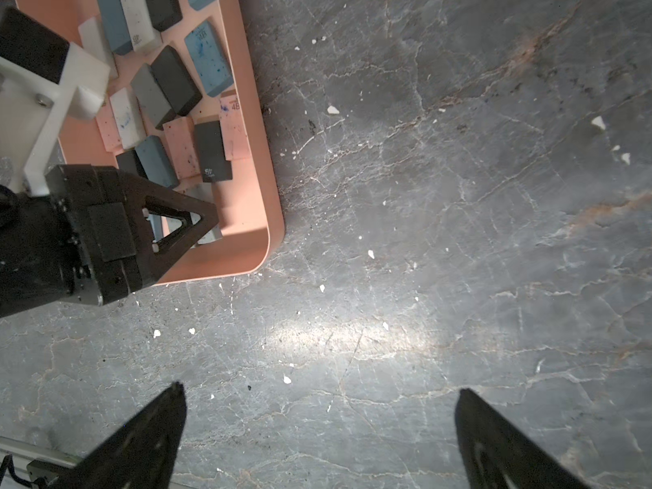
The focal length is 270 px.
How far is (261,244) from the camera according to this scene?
0.23 m

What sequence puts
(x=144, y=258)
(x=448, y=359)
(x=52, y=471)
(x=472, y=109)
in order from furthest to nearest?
1. (x=52, y=471)
2. (x=448, y=359)
3. (x=472, y=109)
4. (x=144, y=258)

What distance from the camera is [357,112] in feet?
0.67

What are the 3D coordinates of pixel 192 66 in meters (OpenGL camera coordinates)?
(-0.113, 0.141, -0.232)

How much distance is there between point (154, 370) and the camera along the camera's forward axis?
321mm

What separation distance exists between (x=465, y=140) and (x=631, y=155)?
0.306 feet

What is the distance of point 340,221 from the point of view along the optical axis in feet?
0.73

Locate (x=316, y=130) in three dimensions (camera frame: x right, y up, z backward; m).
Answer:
(-0.008, 0.083, -0.214)

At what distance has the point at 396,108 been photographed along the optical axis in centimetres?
19.5

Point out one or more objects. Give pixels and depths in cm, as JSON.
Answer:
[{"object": "bare table", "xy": [454, 212], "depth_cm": 19.6}]

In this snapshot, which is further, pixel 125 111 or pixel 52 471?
pixel 52 471

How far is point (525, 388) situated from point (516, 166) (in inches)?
5.99

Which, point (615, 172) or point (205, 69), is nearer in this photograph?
point (615, 172)

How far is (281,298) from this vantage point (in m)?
0.25

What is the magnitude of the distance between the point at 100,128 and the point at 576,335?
0.43 metres

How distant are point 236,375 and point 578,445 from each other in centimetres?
29.1

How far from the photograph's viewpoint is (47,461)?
0.43 meters

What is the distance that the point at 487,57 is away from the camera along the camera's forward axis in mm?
176
